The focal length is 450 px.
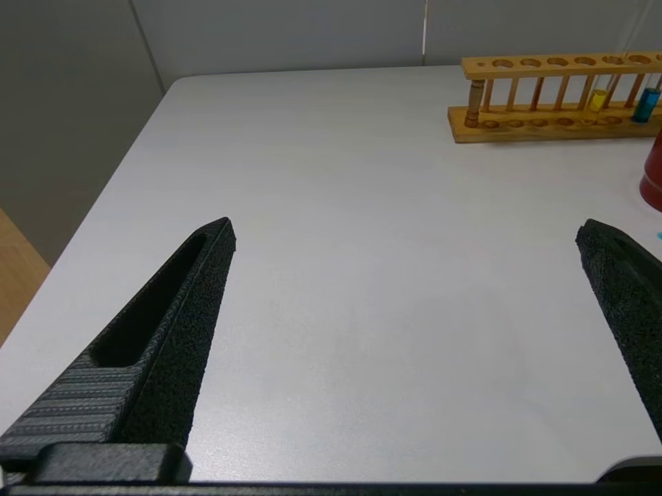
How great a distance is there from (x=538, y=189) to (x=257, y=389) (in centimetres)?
32.1

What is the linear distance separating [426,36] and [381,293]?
46.8 cm

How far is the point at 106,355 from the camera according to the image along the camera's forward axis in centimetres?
8.2

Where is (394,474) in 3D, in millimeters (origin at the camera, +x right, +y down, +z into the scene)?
(38, 135, 263)

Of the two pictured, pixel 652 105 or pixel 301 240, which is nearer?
pixel 301 240

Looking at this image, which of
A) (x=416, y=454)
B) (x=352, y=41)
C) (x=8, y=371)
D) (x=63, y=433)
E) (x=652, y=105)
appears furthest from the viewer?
(x=352, y=41)

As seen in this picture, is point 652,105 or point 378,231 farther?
point 652,105

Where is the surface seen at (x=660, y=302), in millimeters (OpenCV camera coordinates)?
(67, 11, 85)

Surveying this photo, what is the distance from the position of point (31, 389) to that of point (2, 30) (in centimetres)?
58.3

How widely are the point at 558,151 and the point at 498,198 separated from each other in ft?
0.36

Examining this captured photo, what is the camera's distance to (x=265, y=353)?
333mm

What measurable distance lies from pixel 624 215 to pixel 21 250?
1814 millimetres

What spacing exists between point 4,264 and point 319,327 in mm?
1639

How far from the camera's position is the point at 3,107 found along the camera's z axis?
757mm

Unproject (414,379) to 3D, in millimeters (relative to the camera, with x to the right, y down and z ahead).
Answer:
(59, 91, 304)

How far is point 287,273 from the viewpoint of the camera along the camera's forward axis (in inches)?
15.14

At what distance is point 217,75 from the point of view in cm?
69.8

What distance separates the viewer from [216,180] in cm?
48.6

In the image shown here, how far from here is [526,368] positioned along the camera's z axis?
30.0 cm

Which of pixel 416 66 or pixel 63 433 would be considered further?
pixel 416 66

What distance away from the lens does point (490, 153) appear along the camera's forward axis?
474mm

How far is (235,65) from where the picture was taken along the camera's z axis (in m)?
0.69

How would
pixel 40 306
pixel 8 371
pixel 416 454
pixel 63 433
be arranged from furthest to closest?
pixel 40 306 → pixel 8 371 → pixel 416 454 → pixel 63 433
